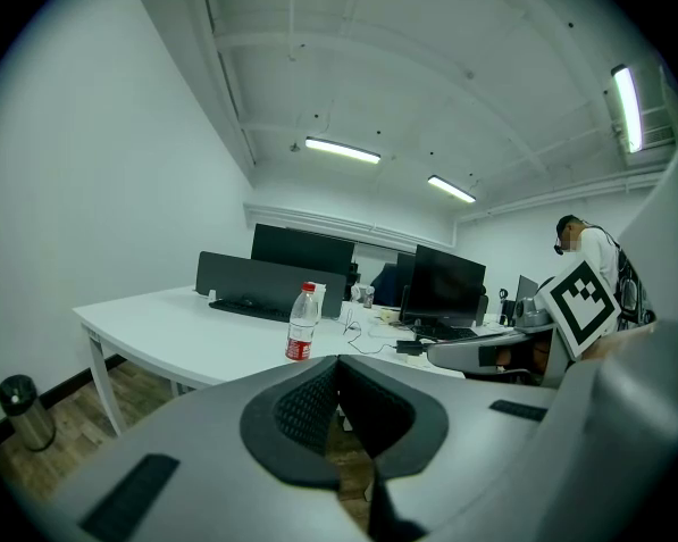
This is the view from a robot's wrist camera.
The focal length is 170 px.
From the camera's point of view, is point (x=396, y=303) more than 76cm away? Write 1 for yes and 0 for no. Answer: 1
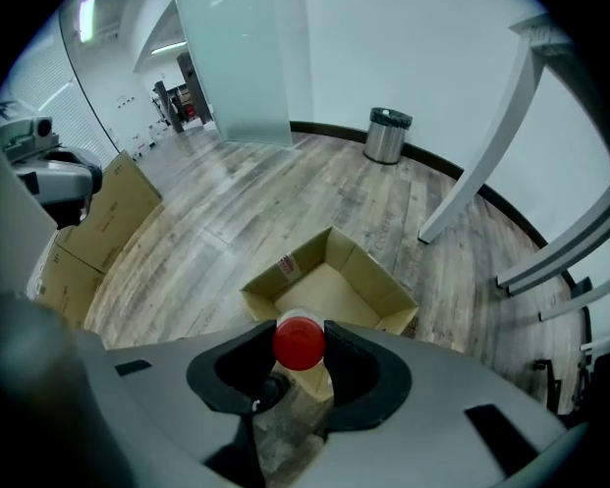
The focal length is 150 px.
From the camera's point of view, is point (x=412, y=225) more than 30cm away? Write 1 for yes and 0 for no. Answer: 1
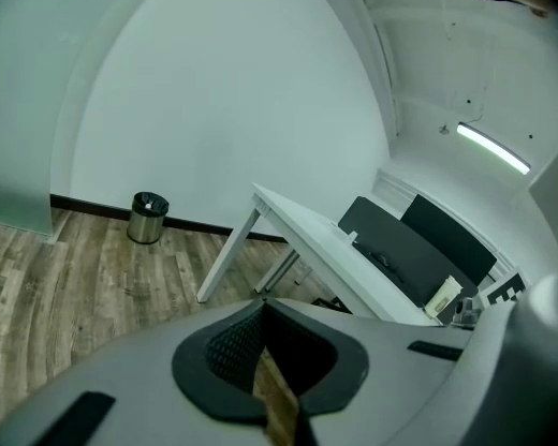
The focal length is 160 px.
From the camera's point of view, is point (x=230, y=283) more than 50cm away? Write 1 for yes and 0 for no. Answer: 1
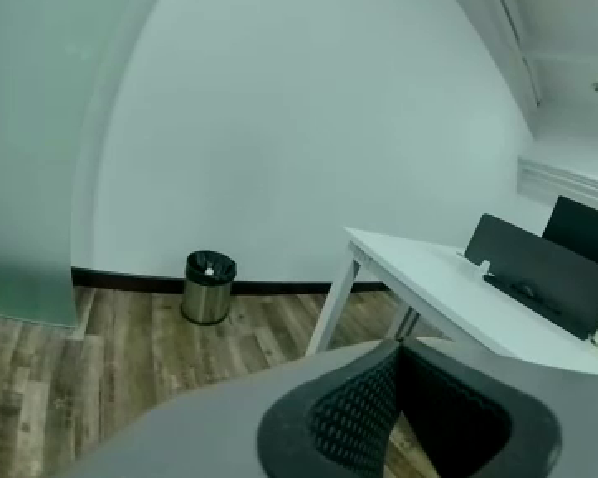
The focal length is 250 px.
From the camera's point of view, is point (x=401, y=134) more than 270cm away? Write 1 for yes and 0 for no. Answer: 0
